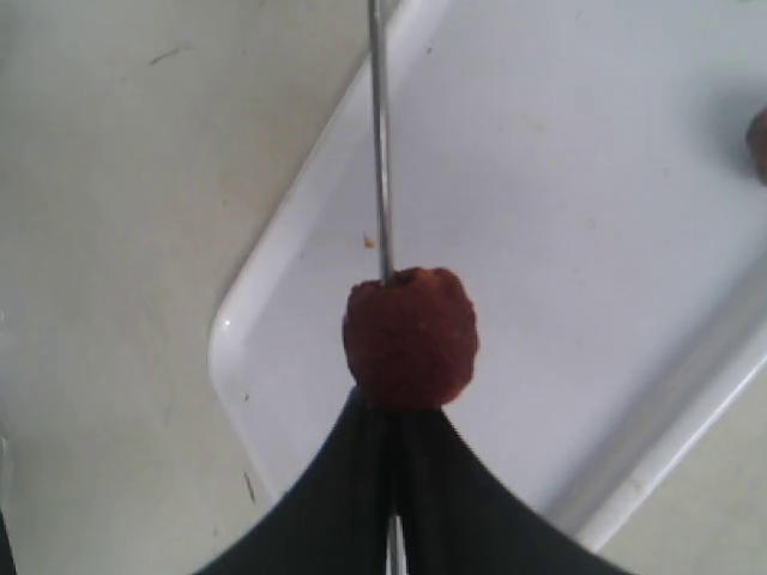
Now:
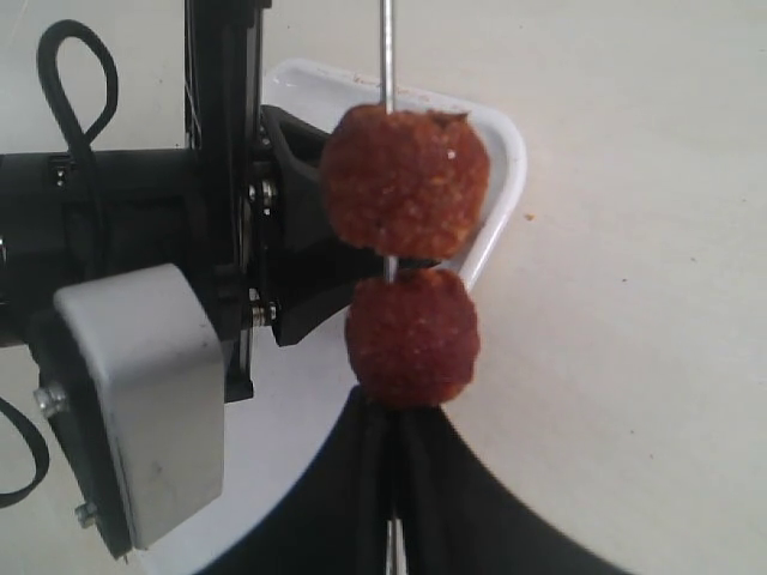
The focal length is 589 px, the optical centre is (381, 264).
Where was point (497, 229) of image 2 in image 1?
out of view
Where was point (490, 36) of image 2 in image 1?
out of view
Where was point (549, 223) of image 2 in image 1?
out of view
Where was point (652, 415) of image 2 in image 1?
out of view
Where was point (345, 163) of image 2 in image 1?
moved
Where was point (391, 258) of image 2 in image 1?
moved
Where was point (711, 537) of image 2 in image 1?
out of view
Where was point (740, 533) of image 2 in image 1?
out of view
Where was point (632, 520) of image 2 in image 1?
out of view
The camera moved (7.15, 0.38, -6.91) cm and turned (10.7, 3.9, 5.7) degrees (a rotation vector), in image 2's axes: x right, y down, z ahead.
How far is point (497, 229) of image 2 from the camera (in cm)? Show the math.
Match in image 1: out of view, so can't triangulate
Estimated depth ≈ 21.4 cm
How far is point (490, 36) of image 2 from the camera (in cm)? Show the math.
Match in image 1: out of view, so can't triangulate
Estimated depth ≈ 25.3 cm
